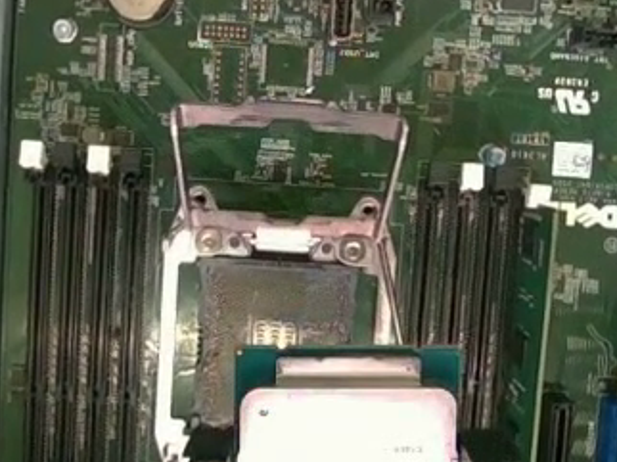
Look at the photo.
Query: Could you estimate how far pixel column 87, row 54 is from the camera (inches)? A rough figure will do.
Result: approx. 10 inches
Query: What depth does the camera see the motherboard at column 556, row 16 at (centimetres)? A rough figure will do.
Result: approx. 25 centimetres
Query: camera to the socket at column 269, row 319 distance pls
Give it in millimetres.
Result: approx. 254 millimetres
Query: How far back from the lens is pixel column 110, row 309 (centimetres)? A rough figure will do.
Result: approx. 25 centimetres
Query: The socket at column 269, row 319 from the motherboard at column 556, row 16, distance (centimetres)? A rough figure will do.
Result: approx. 14 centimetres
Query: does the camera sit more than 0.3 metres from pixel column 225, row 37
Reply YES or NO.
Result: NO
